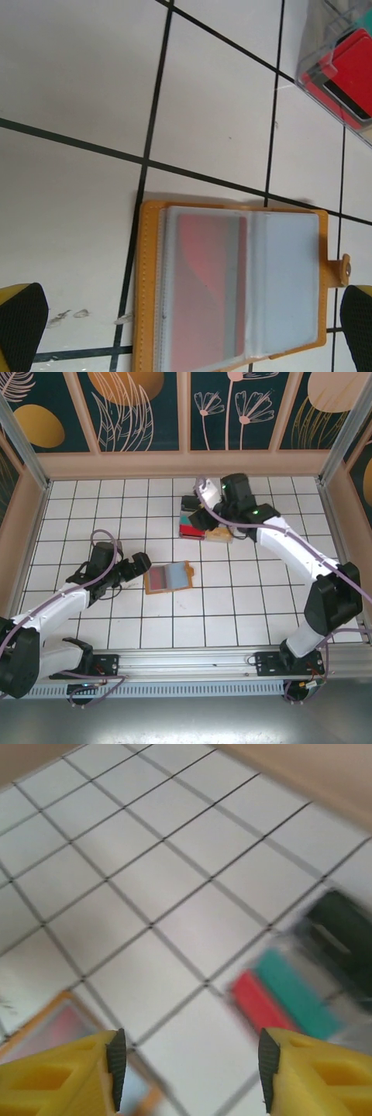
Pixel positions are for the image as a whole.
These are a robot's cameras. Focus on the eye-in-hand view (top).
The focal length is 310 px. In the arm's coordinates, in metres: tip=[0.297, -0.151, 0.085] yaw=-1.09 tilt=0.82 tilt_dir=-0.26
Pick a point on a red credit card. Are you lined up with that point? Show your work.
Red credit card: at (210, 283)
Spot straight below the gripper: (105, 268)
Gap right in the image ≈ 0.059 m
Gap up in the image ≈ -0.012 m
Image right, in the arm's axes = (cos(yaw), sin(yaw)) = (cos(-1.09), sin(-1.09)) = (0.462, -0.887)
Image up, in the arm's axes = (-sin(yaw), cos(yaw)) = (0.887, 0.462)
Move = gap right × image right + gap up × image up = 0.059 × (0.462, -0.887) + (-0.012) × (0.887, 0.462) = (0.017, -0.058) m
New position = tip + move = (0.297, -0.151) + (0.017, -0.058) = (0.314, -0.209) m
Length of the move = √(0.017² + (-0.058)²) = 0.060 m
Lined up (within 0.02 m)? 0.060 ≥ 0.02, so no
